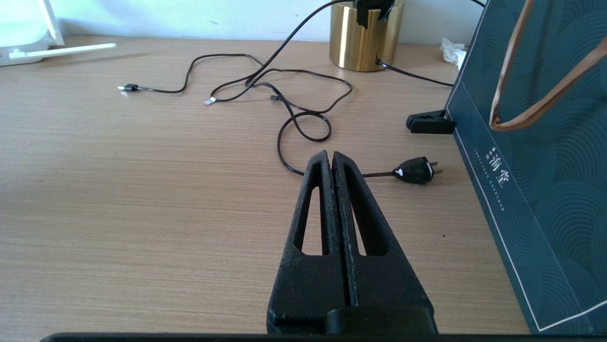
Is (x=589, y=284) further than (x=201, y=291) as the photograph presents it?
No

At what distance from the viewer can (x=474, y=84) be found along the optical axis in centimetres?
38.3

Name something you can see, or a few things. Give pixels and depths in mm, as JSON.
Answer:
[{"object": "dark teal paper bag", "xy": [536, 180], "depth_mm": 265}, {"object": "black two-pin plug", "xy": [415, 171], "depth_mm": 362}]

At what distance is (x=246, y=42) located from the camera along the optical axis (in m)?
0.62

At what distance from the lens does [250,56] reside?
0.58 m

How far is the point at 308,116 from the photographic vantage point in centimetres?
46.1

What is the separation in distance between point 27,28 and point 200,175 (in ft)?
1.71

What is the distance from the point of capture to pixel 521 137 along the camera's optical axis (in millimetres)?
289

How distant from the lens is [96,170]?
0.39m

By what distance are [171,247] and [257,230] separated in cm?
8.8

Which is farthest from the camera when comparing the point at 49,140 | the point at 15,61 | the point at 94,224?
the point at 15,61

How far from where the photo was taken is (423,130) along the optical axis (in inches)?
17.04

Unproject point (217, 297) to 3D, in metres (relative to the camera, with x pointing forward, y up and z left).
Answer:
(0.277, -0.114, 0.080)

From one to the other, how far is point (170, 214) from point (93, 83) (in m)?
0.34

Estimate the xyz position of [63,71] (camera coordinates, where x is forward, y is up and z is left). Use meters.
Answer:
(0.545, 0.181, 0.436)

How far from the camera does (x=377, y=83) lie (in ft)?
1.71

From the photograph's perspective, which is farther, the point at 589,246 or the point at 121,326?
the point at 121,326

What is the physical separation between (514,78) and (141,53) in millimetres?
619
